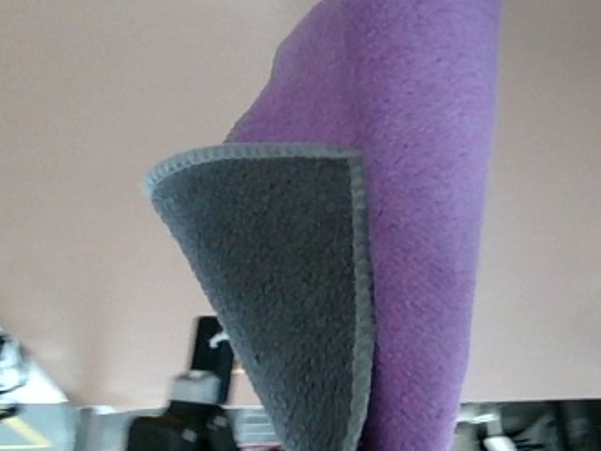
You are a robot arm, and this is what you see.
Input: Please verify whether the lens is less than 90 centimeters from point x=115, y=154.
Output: Yep
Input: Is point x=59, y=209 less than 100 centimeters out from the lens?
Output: Yep
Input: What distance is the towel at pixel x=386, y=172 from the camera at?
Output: 16.4 centimeters
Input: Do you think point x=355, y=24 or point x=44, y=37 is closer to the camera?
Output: Point x=355, y=24
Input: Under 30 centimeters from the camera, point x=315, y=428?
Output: Yep
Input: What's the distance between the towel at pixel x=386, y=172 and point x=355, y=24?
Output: 3.7 centimeters
